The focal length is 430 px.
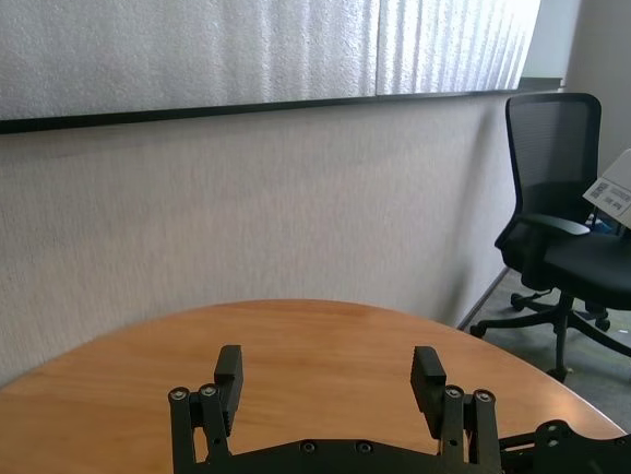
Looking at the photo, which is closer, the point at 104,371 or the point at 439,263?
the point at 104,371

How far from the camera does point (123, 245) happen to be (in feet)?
1.616

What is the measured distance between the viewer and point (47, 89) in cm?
37.4

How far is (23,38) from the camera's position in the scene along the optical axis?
35.3cm

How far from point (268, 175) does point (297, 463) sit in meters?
0.593

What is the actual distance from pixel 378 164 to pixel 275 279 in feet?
1.247

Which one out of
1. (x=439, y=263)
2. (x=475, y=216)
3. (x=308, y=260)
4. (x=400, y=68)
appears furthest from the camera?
(x=475, y=216)

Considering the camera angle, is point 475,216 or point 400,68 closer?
point 400,68

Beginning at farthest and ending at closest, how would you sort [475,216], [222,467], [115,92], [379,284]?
[475,216] → [379,284] → [115,92] → [222,467]

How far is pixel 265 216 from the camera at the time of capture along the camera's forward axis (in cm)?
68.7

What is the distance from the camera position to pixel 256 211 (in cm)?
66.7

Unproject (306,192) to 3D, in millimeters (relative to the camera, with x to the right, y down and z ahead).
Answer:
(-17, -78, 764)

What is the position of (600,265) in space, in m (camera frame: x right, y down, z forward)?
(0.951, 0.097, 1.447)

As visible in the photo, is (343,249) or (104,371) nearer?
(104,371)

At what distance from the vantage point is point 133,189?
1.601 feet

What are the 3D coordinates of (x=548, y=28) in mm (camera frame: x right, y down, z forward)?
(1108, -989, 2091)

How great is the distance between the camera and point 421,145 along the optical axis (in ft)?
3.738

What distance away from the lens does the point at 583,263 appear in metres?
1.465

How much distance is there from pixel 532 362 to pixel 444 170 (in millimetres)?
893

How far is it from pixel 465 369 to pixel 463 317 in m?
1.550

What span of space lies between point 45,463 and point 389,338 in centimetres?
34.8

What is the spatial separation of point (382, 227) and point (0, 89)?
0.826m

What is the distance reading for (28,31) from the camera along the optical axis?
1.166ft
